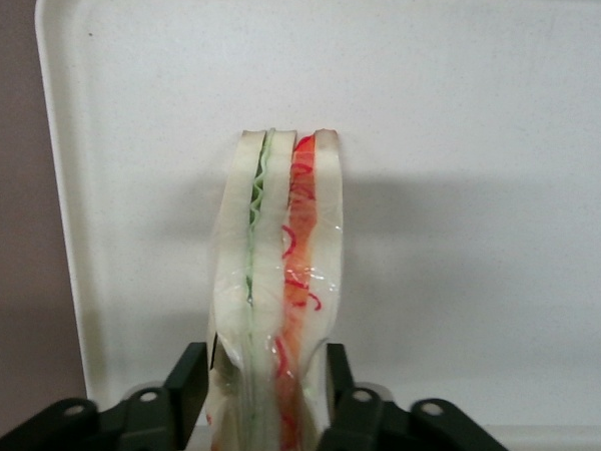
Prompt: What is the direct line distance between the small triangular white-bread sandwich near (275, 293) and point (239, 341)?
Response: ~21 mm.

